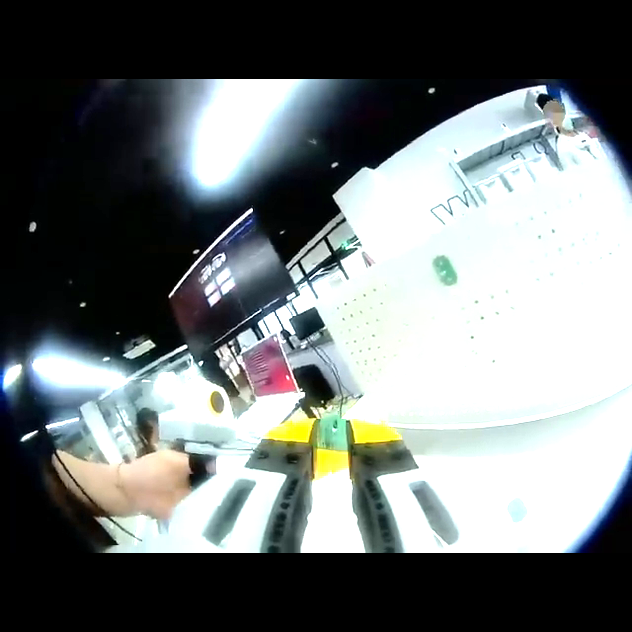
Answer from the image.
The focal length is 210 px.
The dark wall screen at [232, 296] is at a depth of 67.6 cm.
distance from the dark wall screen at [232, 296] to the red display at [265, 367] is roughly 31.7 cm
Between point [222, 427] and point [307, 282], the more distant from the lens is point [307, 282].
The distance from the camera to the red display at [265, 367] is 81.0 cm.
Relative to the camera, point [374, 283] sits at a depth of 35.0 cm.
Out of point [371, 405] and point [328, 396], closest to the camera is point [371, 405].
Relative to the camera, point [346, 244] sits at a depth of 381.9 cm.
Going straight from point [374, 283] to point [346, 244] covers 375.7 cm.
